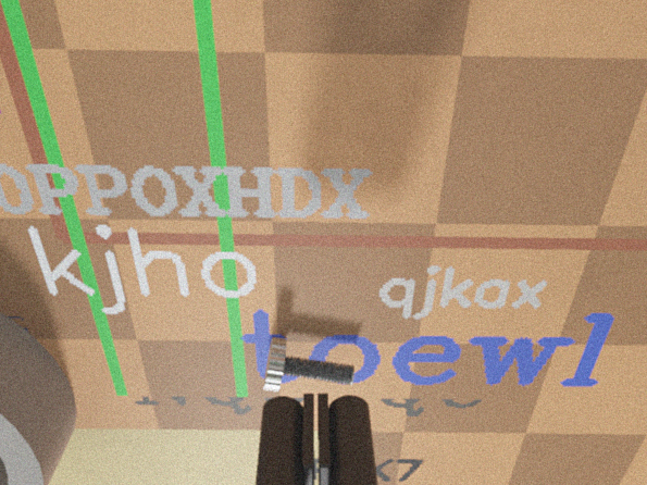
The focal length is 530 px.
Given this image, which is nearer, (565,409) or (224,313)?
(224,313)

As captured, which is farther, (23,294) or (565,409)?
(565,409)

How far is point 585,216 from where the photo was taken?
0.130 m

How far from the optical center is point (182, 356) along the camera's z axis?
6.15 inches

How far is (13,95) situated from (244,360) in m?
0.091

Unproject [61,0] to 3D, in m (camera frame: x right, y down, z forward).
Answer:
(-0.051, -0.047, 0.103)

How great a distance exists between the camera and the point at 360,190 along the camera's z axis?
0.413ft

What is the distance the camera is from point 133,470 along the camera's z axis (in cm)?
18.7

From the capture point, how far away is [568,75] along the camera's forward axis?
11.1cm

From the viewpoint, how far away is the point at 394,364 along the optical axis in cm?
15.8

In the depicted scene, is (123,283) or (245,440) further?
(245,440)

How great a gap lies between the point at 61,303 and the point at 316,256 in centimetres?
7.2

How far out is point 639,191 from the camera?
126 millimetres

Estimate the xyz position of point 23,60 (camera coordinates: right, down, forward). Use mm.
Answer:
(-62, -38, 109)

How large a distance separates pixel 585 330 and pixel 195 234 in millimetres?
112

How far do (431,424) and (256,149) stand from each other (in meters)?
0.109

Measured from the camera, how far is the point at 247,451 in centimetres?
18.2
